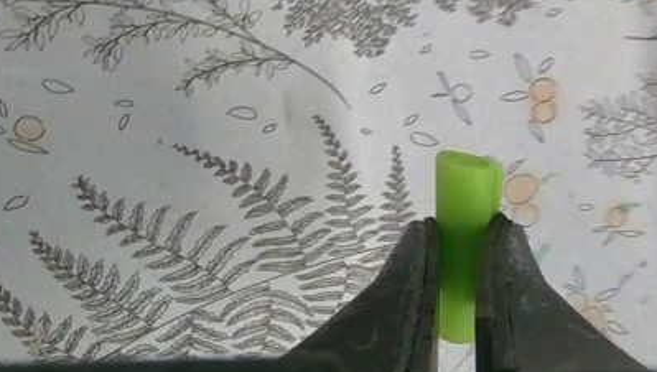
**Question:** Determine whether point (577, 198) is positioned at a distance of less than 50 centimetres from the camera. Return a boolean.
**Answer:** True

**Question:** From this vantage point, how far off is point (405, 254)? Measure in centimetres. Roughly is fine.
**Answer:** 12 centimetres

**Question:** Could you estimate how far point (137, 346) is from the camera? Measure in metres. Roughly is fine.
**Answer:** 0.24 metres

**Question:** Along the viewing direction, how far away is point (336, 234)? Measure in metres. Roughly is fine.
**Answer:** 0.24 metres

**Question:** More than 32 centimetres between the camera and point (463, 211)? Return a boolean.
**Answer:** False

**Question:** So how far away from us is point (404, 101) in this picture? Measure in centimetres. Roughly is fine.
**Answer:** 24 centimetres

